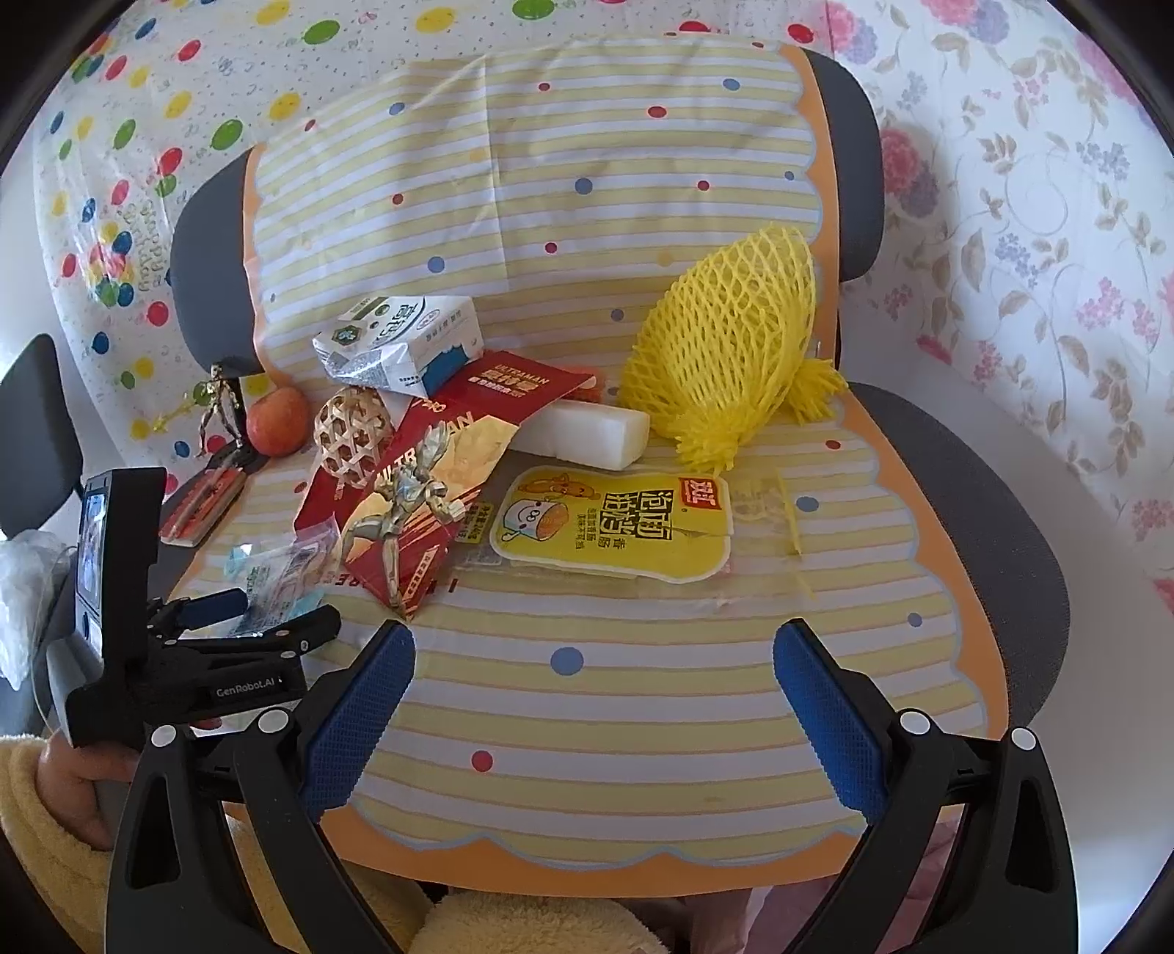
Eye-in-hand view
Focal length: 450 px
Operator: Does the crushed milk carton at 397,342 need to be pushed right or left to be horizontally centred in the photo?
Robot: right
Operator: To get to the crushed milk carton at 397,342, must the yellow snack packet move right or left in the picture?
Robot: left
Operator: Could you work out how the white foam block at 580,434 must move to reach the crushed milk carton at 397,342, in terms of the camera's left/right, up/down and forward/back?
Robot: 107 millimetres to the left / 54 millimetres up / 23 millimetres back
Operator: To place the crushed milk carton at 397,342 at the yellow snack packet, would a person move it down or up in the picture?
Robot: down
